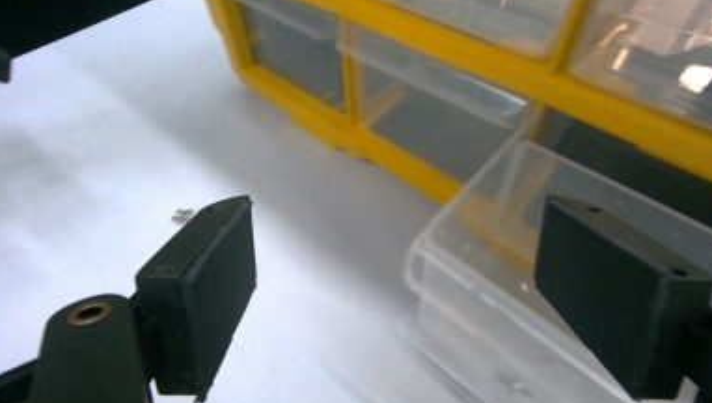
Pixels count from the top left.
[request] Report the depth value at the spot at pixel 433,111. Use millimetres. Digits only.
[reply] 232
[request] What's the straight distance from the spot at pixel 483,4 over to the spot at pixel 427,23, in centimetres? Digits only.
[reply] 3.1
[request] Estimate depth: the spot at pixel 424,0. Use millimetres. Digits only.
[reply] 193
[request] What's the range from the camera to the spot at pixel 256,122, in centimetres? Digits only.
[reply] 34.0
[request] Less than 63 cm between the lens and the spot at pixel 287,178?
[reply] Yes.
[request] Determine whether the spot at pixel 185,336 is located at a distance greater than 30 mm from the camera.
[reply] Yes.
